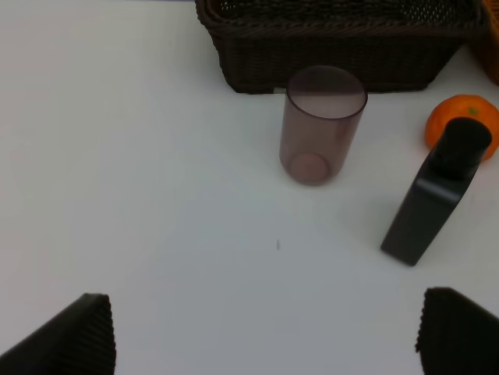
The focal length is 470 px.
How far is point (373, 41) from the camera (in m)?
0.458
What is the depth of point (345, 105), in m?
0.402
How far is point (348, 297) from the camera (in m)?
0.394
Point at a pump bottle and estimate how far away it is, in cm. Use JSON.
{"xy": [435, 205], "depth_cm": 34.3}
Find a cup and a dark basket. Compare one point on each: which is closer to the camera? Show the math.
Cup: at (322, 125), depth ≈ 38.5 cm
Dark basket: at (335, 43), depth ≈ 45.8 cm
Comparison: 38.5 < 45.8
Closer to the camera: cup
